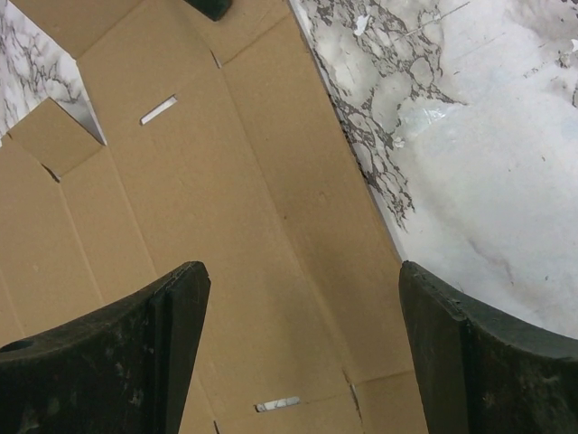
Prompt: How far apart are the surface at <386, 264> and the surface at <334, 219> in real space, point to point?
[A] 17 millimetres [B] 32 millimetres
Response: B

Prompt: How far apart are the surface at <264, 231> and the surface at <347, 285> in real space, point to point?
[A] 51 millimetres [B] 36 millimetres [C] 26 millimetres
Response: A

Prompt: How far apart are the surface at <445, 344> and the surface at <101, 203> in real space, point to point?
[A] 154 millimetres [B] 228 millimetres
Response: B

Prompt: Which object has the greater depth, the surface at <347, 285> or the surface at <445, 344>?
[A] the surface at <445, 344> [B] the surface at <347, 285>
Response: B

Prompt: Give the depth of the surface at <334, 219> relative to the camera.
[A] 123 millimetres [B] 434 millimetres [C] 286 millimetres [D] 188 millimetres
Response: D

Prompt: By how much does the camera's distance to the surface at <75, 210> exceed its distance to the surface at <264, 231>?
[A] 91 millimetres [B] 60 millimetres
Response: B

